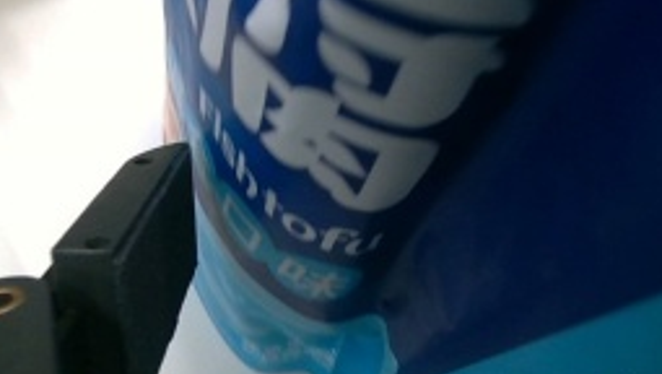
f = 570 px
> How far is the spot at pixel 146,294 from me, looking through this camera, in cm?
Approximately 7.4 centimeters
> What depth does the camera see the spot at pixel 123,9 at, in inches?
Approximately 9.4 inches
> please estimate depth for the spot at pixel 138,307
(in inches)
Approximately 2.8 inches
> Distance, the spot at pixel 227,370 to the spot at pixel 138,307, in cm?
Approximately 12.0 centimeters
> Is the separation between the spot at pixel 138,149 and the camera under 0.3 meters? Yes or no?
Yes
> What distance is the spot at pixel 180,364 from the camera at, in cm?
Approximately 18.1 centimeters
